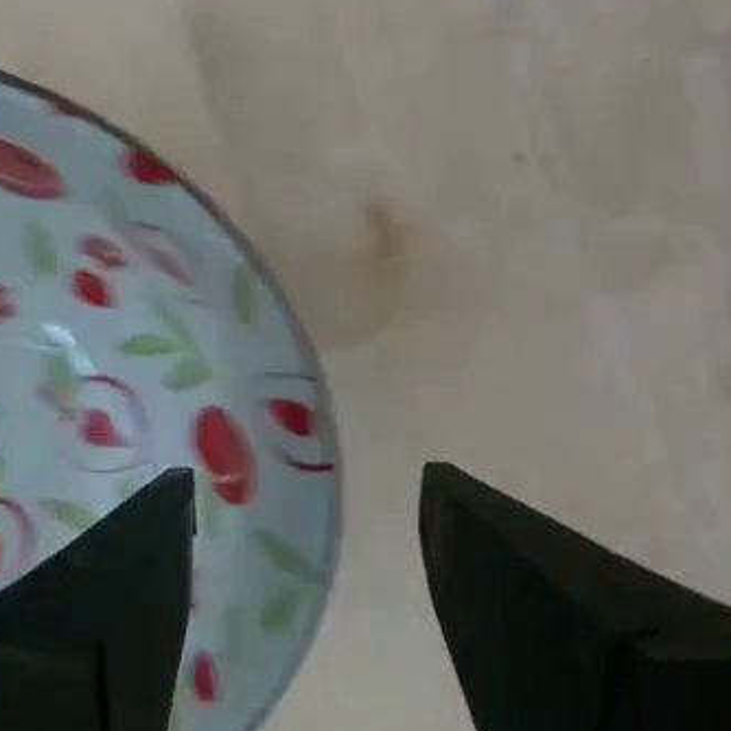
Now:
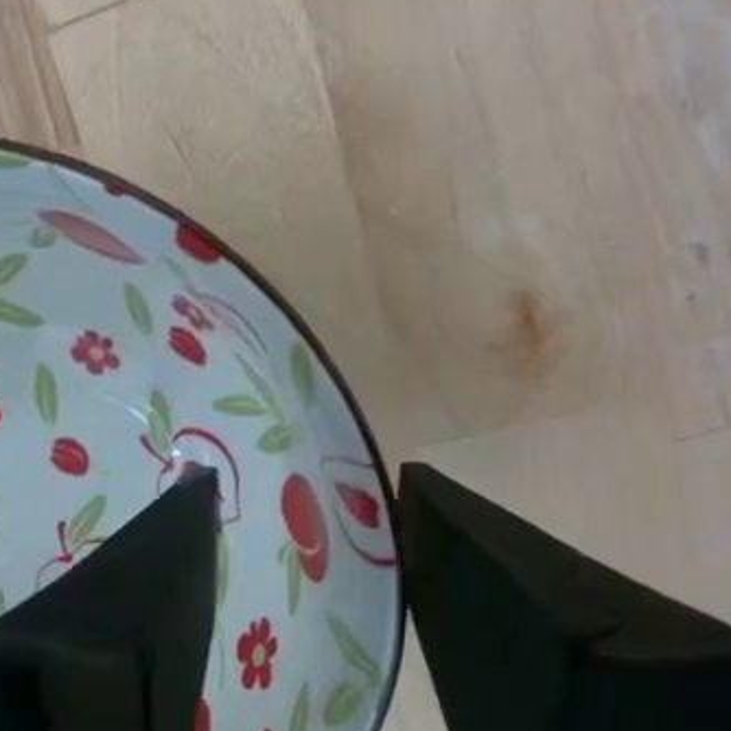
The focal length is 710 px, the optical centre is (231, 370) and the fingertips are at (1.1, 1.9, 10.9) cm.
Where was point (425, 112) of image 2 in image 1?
[275, 31]
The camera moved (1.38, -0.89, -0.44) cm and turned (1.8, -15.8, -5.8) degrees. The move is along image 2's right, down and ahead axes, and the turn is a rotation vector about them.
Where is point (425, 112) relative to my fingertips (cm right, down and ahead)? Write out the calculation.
In image 1: (275, 31)
Lens distortion: small
With the camera's turn undone = (275, 31) rotated by (-1.8, 15.8, 5.8) degrees = (514, 54)
Parallax in x = 514 - 425 = 89 px
Pixels from centre = 514 - 231 = 283 px
Depth = (focal length * move right - pixels from centre * move ahead) / parallax = (710 * 1.38 - 283 * (-0.44)) / 89 = (979.8 - (-124.52)) / 89 = 1104.32 / 89 = 12.4 cm
Right of the camera = (x - centre x) * depth / focal length = (425 - 231) * 12.4 / 710 = 3.4 cm
Down from the camera = (y - centre y) * depth / focal length = (112 - 370) * 12.4 / 710 = -4.5 cm
From the fingertips = (right, down, depth) - fingertips = (3.4, -4.5, 12.4) - (1.1, 1.9, 10.9) = (2.3, -6.4, 1.5) cm
Between the fingers? no
